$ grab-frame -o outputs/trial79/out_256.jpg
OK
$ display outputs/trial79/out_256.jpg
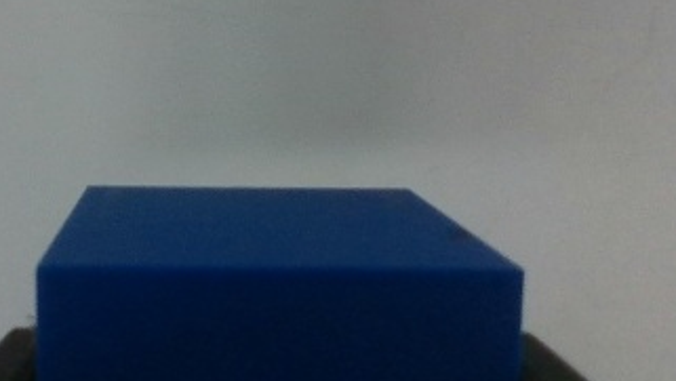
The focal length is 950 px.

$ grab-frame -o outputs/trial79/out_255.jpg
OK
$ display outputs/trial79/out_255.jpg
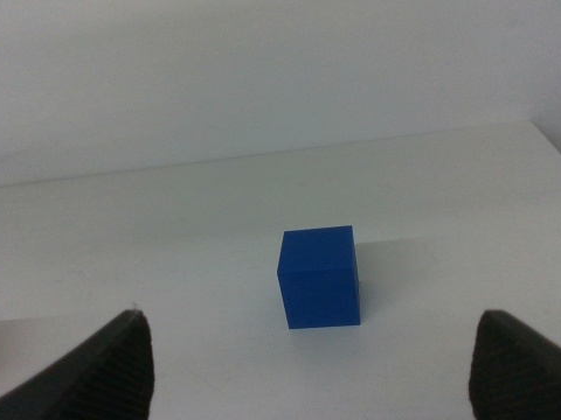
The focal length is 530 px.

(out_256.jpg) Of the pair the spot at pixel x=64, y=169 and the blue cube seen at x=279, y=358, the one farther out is the spot at pixel x=64, y=169.
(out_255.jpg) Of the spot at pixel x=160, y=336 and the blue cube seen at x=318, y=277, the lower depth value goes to the blue cube seen at x=318, y=277.
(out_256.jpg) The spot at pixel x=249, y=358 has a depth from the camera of 11.2cm.
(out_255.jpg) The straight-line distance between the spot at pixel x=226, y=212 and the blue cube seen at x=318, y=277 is 21.4cm.
